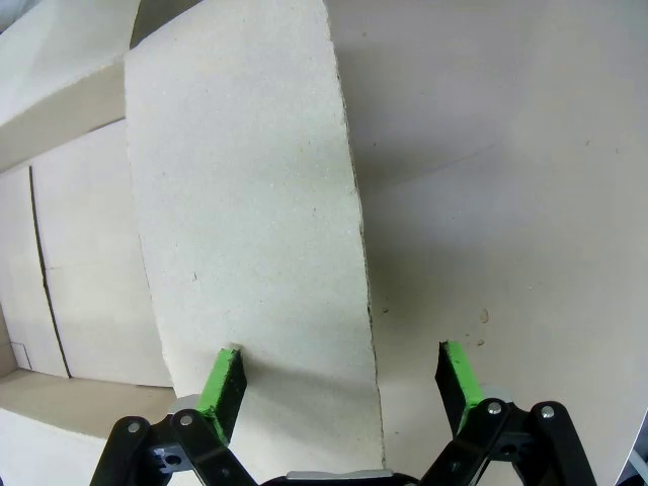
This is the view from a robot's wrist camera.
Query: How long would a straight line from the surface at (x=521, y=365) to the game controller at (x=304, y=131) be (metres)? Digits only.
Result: No game controller visible.
